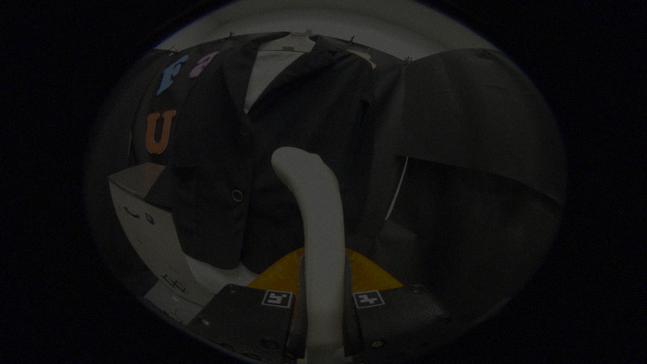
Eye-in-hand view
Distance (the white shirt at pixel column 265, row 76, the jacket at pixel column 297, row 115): 134 millimeters
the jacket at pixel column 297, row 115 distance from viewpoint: 255 millimeters
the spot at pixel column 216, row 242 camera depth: 245 millimeters
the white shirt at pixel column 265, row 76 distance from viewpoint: 235 millimeters
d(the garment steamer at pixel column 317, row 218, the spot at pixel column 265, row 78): 318 millimeters
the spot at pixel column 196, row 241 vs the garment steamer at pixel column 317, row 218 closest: the garment steamer at pixel column 317, row 218
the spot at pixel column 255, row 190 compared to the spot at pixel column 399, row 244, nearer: the spot at pixel column 255, row 190
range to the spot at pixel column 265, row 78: 236 millimeters
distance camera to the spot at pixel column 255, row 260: 272 millimeters
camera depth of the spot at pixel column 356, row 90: 269 millimeters
